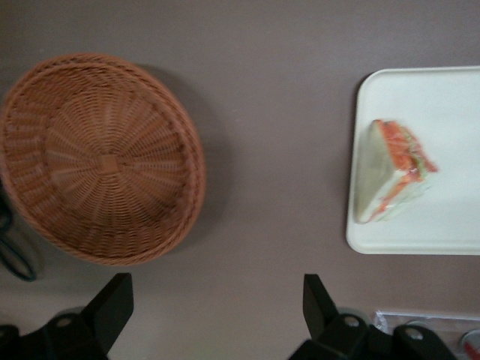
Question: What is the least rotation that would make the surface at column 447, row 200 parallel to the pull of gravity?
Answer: 90 deg.

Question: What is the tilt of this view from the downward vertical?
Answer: 17 deg.

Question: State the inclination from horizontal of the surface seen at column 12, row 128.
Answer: 53 deg.

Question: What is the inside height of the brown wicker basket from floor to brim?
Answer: 0.05 metres.

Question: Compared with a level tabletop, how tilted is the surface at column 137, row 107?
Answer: 3 deg.

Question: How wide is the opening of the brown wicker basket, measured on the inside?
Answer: 0.28 metres.

